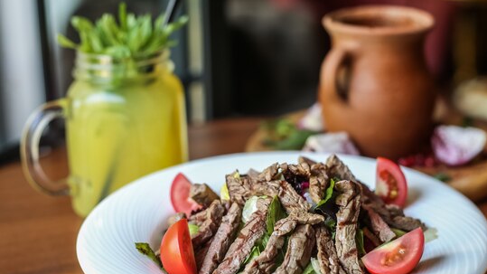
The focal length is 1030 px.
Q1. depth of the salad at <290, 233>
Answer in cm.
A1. 69.8 centimetres

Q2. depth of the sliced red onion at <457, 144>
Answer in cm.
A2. 91.7 centimetres

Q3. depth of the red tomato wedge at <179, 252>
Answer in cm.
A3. 68.3 centimetres

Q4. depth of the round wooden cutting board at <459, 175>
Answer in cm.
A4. 88.6 centimetres

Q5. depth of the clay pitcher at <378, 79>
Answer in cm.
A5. 89.8 centimetres

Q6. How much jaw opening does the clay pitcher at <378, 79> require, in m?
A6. 0.096 metres

